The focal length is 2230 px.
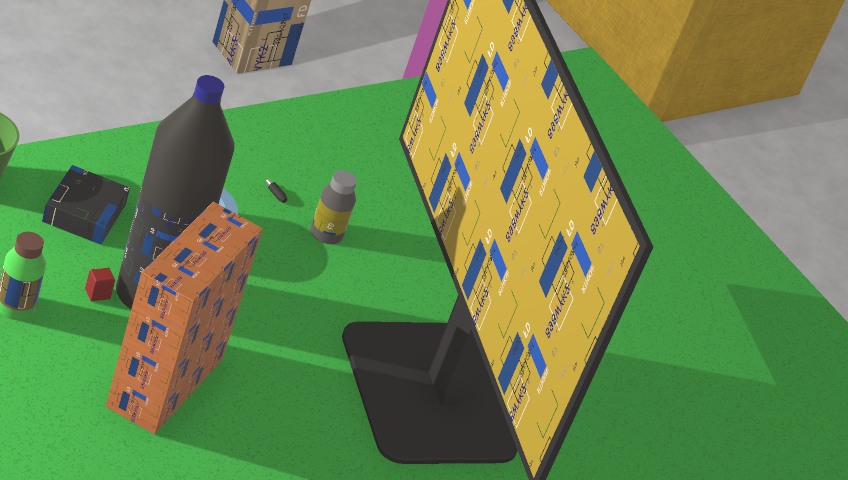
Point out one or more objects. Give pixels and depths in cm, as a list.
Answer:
- monitor (505, 251): 238.5 cm
- box (182, 316): 231.2 cm

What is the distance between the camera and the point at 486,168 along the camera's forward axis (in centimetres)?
243.8

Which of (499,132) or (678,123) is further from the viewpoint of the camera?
(678,123)

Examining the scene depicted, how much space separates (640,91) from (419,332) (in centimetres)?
214.1

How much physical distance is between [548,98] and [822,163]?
99.89 inches

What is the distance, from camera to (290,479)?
2.43 metres

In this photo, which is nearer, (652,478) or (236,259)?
(236,259)

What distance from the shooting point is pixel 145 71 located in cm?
431.3

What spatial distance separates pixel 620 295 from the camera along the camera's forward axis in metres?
2.13

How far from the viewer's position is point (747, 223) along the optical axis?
3.02 meters

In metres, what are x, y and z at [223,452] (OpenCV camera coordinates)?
(-0.218, 0.232, 2.430)

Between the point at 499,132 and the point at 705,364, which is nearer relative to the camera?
the point at 499,132

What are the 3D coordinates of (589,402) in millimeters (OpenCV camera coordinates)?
(197, 194, 2657)

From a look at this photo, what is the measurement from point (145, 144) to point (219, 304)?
0.45 metres

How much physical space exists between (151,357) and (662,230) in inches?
33.68

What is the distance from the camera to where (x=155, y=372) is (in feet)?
7.78

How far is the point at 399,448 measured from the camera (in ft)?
8.19

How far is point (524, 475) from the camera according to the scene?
2534 millimetres
